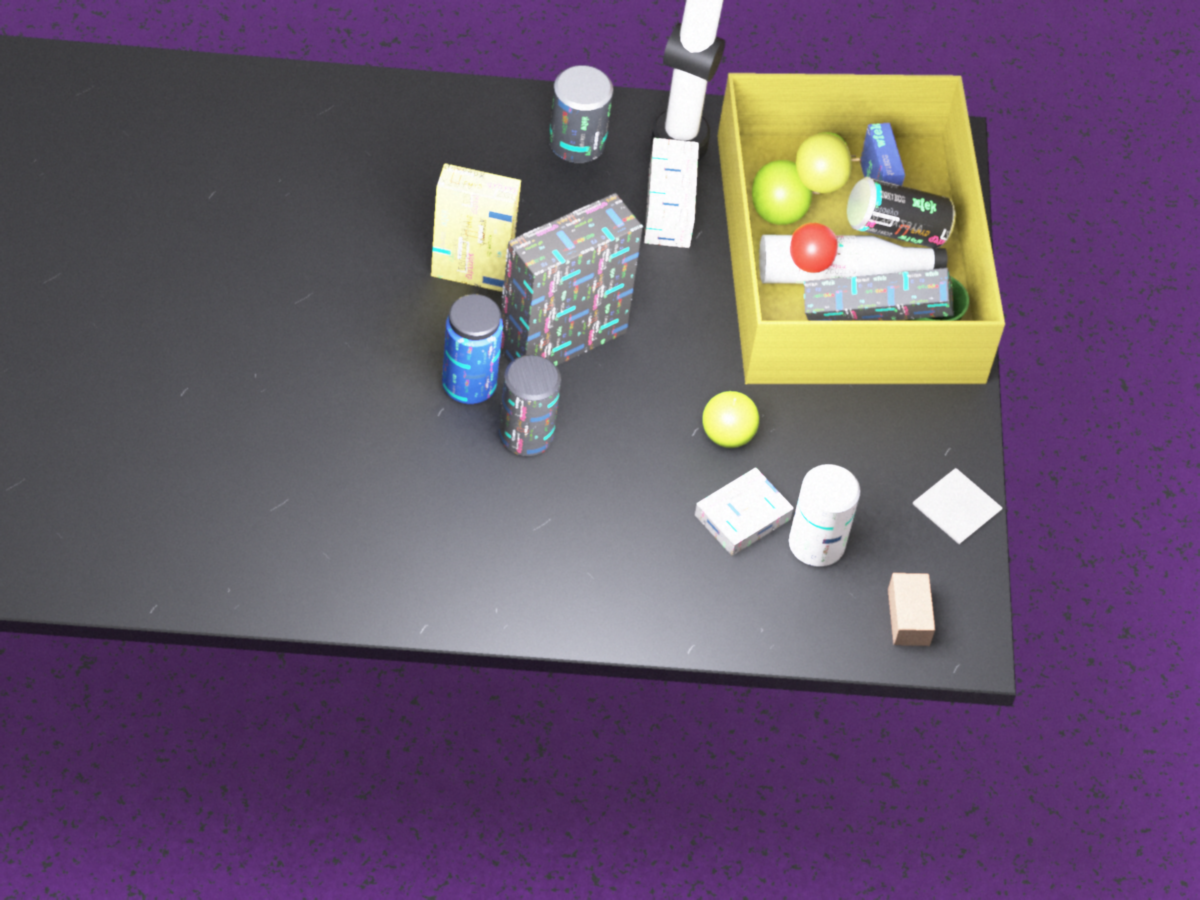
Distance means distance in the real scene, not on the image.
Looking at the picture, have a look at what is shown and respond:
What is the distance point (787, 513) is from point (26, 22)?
72.92 inches

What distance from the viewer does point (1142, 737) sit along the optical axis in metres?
4.276

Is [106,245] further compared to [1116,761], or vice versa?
[1116,761]

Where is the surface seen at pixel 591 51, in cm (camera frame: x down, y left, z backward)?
(-64.3, 1.4, -493.4)

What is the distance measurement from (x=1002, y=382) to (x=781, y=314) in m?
0.897

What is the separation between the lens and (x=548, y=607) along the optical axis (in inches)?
139.08

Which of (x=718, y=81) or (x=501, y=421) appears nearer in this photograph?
(x=501, y=421)

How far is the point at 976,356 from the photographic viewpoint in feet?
12.231

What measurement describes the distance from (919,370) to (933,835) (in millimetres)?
749

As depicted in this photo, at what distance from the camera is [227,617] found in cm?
348.8

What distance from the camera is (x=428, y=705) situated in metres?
4.207

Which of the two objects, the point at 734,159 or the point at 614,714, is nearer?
the point at 734,159

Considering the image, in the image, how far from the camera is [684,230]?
12.576ft

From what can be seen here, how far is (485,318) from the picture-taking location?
3.591 meters

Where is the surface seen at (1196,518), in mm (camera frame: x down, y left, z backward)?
(101, -878, -4501)

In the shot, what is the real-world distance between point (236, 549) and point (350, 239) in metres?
0.483

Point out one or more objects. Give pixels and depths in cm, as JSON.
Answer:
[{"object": "bottle", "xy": [849, 261], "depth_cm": 379.8}, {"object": "can", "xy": [529, 405], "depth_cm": 356.4}]

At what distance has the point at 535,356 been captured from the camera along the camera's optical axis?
3587 mm
